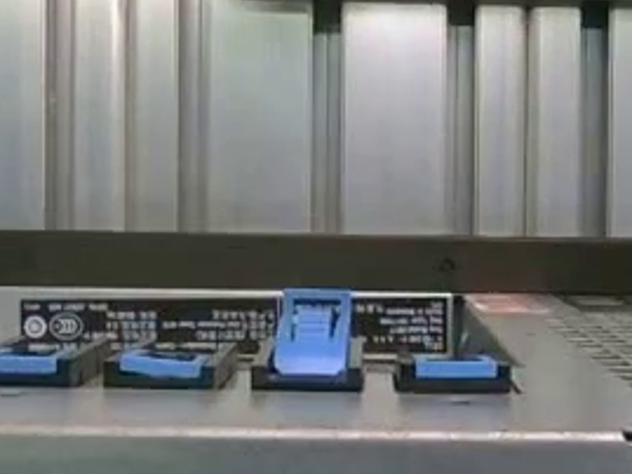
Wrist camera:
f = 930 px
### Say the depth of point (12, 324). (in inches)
About 10.3 in.

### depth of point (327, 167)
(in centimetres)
27.4 cm from the camera.

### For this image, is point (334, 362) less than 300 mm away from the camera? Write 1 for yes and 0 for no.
1

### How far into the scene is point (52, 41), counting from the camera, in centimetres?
Roughly 27.5 cm.

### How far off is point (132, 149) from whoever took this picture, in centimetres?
27.5 cm from the camera.

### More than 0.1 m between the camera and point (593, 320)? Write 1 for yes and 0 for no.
1

